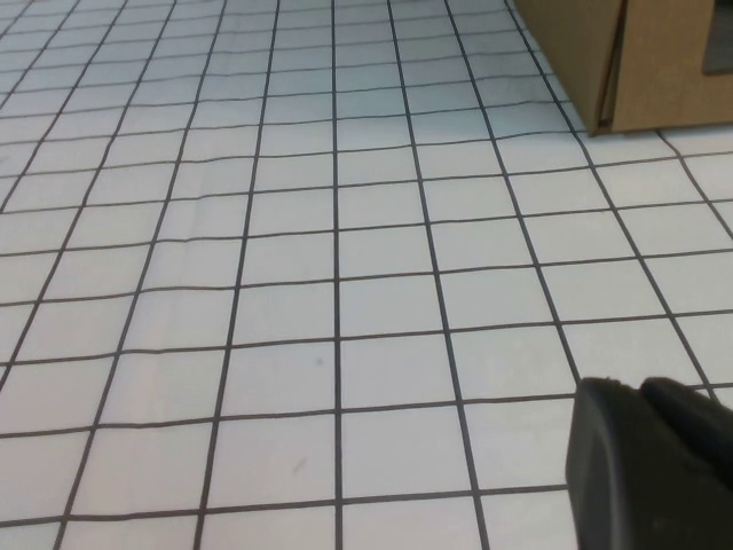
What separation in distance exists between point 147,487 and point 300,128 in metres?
0.254

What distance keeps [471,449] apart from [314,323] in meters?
0.092

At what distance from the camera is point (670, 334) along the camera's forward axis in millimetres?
290

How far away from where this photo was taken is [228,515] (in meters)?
0.244

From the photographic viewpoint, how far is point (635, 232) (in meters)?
0.338

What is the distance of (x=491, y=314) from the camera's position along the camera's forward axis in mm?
306

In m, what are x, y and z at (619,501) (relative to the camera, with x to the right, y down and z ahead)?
(0.030, 0.026, 0.083)

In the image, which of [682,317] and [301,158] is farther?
[301,158]

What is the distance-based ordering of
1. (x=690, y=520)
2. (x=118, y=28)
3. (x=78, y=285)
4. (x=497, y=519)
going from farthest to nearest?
(x=118, y=28) > (x=78, y=285) > (x=497, y=519) > (x=690, y=520)

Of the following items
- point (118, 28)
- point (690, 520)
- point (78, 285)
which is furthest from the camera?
point (118, 28)

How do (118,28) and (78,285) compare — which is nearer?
(78,285)

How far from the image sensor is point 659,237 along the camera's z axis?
333 millimetres

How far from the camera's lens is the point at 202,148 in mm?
430

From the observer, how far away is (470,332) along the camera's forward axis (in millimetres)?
299

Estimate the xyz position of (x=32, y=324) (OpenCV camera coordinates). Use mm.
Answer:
(-155, 20, 324)

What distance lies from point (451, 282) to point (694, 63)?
0.180m

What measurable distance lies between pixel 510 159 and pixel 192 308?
19.4 cm

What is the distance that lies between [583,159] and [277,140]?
0.181 metres

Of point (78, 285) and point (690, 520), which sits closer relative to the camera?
point (690, 520)

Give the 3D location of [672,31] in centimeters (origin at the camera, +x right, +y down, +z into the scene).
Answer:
(15.3, -12.7, 35.5)

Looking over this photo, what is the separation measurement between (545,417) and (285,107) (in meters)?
0.285

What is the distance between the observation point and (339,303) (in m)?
0.319

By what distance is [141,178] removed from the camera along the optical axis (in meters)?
0.410
